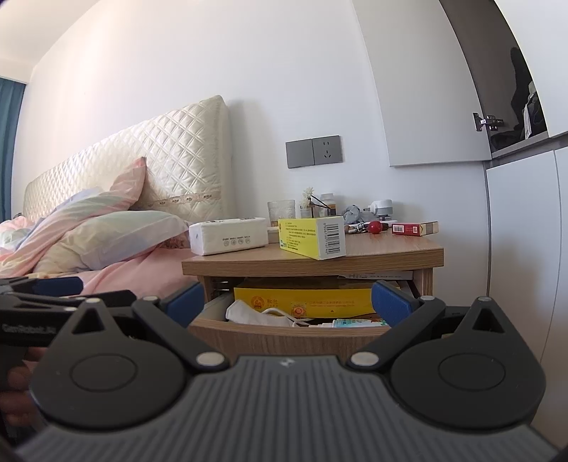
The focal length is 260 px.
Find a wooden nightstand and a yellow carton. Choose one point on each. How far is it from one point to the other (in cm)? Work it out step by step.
Wooden nightstand: pixel (390, 254), depth ~ 32.5 cm
Yellow carton: pixel (310, 236), depth ~ 34.7 cm
Offset in the image plane ~ 10.6 cm
Depth offset = 34.7 - 32.5 = 2.2 cm
Straight-line distance = sqrt(offset in the image plane**2 + depth offset**2) = sqrt(10.6**2 + 2.2**2) = 10.8 cm
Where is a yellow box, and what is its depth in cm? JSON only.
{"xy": [302, 298], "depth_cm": 41.2}
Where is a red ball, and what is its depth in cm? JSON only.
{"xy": [374, 226], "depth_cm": 55.6}
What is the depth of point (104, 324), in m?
0.060
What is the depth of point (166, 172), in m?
0.791
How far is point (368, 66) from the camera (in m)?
0.743
